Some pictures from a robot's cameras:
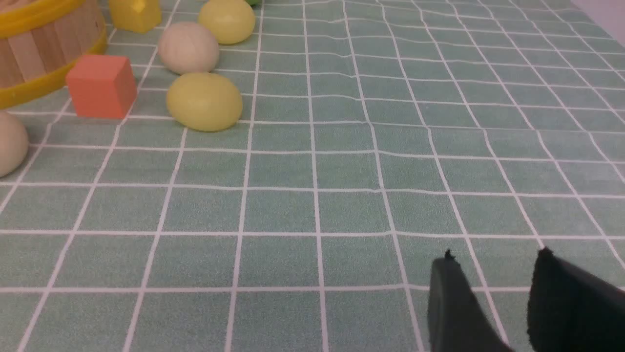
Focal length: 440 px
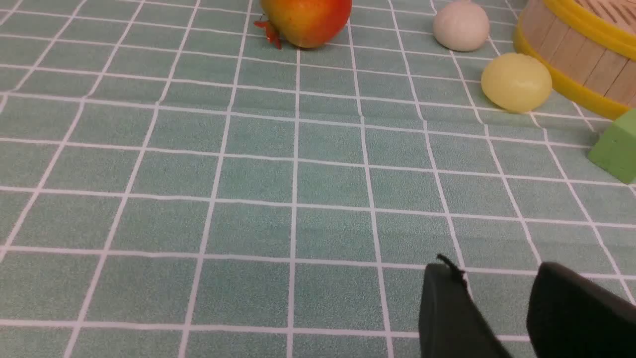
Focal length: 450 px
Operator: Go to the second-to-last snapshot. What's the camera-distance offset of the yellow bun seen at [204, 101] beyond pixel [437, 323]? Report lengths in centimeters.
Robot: The yellow bun seen at [204, 101] sits deeper in the scene than pixel [437, 323], by 23.8 cm.
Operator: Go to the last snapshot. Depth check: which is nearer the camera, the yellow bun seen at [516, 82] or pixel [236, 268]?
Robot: Comparing the yellow bun seen at [516, 82] with pixel [236, 268], the nearer to the camera is pixel [236, 268].
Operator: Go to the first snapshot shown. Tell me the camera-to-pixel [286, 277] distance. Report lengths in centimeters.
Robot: Seen from the camera, pixel [286, 277] lies at a depth of 25.2 cm.
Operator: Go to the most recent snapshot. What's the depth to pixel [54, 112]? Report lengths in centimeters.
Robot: Seen from the camera, pixel [54, 112] lies at a depth of 28.8 cm.
